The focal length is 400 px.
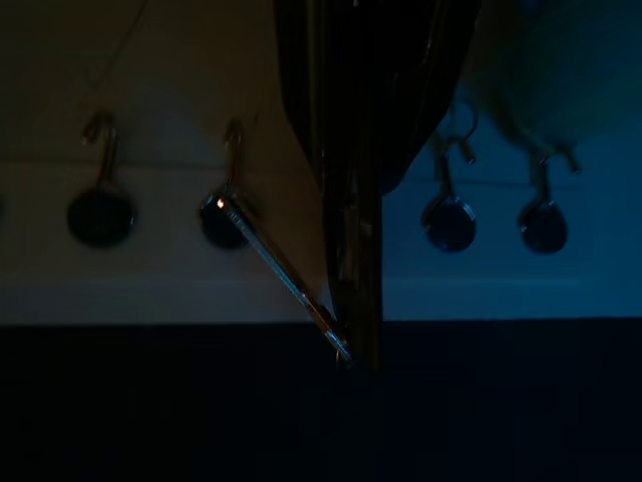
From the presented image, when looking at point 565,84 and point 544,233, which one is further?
point 544,233

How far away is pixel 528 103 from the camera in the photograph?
0.135 m

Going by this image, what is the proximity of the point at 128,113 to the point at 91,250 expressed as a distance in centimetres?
4.8

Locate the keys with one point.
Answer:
(287, 276)

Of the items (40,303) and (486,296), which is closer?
(40,303)

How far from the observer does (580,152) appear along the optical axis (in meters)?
0.165

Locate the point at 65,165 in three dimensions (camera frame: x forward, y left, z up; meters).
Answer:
(0.129, 0.084, 0.027)

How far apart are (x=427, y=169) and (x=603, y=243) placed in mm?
83

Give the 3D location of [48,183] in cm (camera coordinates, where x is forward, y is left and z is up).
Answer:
(12.7, 8.8, 2.1)

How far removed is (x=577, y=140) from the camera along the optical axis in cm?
14.5

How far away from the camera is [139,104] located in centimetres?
13.5

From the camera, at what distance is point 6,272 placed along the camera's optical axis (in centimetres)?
12.2

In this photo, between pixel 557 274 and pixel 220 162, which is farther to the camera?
pixel 557 274

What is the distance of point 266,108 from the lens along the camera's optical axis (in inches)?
5.60

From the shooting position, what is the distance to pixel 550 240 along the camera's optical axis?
0.510 feet

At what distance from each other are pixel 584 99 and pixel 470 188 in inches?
1.78

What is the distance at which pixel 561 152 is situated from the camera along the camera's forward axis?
0.151 m

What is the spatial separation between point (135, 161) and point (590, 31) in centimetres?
14.7
